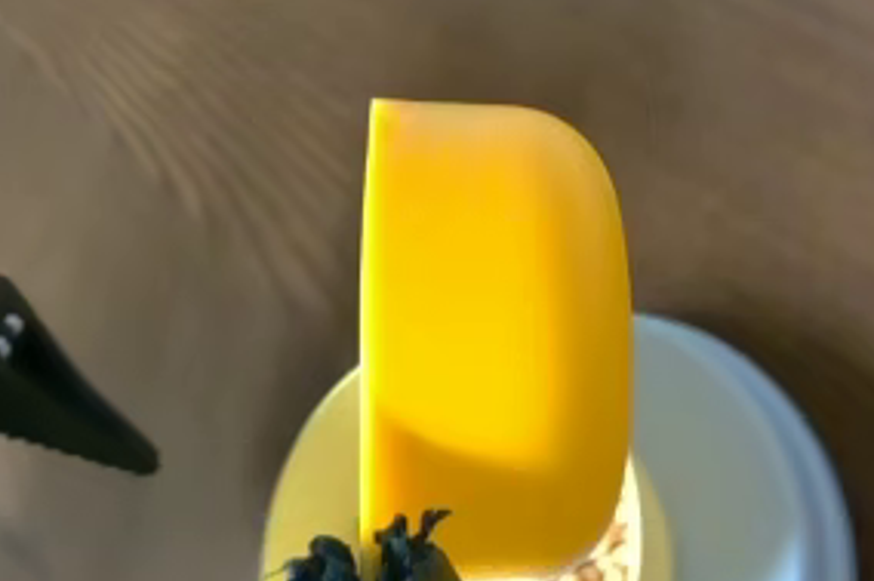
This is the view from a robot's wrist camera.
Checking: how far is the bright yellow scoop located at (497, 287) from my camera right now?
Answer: Around 4.6 inches.
